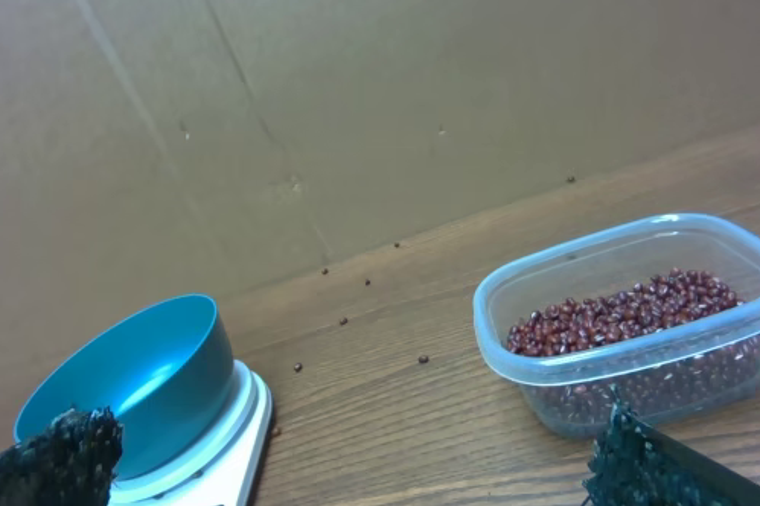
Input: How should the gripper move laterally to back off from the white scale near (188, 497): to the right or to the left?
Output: right
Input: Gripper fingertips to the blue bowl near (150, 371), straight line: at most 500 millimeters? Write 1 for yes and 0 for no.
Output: 1
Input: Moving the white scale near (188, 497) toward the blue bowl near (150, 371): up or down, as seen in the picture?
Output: up
